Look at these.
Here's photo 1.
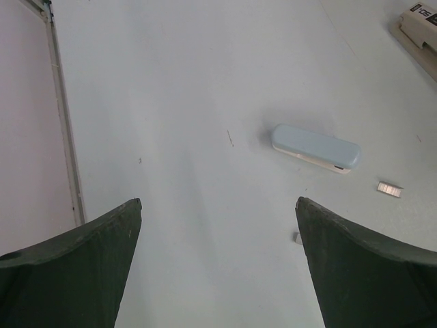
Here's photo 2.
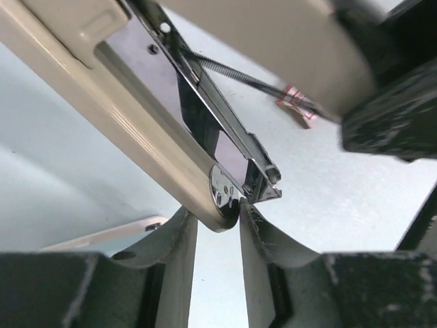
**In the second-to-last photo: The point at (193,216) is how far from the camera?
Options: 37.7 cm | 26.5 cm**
37.7 cm

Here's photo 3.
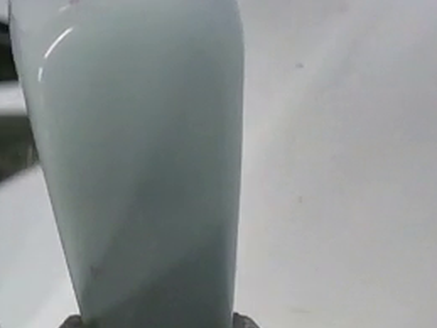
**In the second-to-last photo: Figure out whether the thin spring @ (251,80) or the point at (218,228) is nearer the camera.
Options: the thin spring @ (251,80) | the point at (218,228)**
the point at (218,228)

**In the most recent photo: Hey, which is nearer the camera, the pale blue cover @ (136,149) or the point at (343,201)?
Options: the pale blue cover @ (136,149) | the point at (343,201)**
the pale blue cover @ (136,149)

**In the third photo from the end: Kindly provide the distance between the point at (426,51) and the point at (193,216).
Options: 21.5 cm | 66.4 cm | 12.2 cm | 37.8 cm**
37.8 cm

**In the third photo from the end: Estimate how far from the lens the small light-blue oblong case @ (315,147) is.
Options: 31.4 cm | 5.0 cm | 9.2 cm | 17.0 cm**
31.4 cm

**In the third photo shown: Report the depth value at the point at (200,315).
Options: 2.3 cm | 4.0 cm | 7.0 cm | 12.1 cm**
12.1 cm

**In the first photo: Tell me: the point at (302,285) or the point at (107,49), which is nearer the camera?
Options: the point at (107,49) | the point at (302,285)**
the point at (302,285)

